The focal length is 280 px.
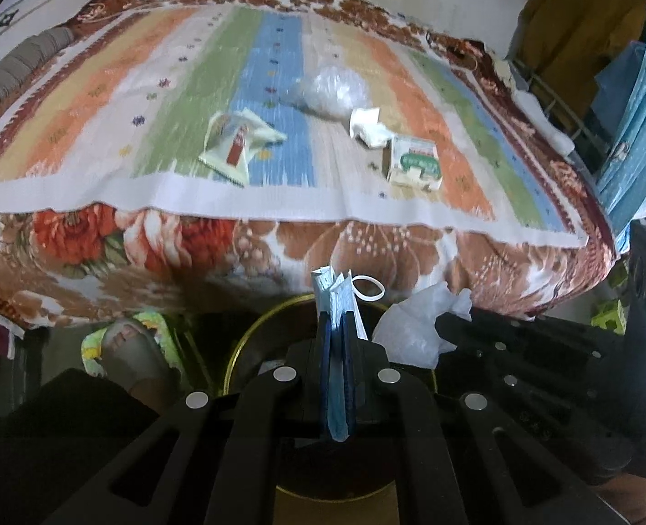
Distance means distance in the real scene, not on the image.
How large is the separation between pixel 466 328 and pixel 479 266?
0.847 feet

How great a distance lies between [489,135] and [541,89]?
0.80 meters

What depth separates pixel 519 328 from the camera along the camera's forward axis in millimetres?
137

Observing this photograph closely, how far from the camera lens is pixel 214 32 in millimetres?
472

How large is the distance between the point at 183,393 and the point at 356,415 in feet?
1.65

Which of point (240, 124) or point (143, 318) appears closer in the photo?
point (240, 124)

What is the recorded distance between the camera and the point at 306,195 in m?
0.30

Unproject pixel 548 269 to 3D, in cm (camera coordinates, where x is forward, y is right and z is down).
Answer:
(42.2, 44.5, 1.7)

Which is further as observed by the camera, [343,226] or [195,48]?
[195,48]

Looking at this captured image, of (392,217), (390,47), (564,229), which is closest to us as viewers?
(392,217)

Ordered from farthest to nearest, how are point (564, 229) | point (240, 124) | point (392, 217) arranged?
point (564, 229) → point (392, 217) → point (240, 124)

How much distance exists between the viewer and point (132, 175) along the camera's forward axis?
0.25m

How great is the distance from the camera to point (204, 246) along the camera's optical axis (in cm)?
25.8

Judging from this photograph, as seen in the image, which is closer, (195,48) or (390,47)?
(195,48)

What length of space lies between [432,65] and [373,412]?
1083mm

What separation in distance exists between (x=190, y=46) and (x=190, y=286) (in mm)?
524

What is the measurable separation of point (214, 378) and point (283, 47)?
78.7 centimetres

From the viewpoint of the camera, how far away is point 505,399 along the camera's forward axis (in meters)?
0.10

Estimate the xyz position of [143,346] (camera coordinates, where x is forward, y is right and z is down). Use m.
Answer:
(0.411, -0.322, 0.152)

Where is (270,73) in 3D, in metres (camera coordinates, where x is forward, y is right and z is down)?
(0.420, -0.101, -0.342)

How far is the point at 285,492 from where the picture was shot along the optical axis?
210 millimetres

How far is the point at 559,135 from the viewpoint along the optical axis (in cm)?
71.1

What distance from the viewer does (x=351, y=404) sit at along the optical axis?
7.0 cm
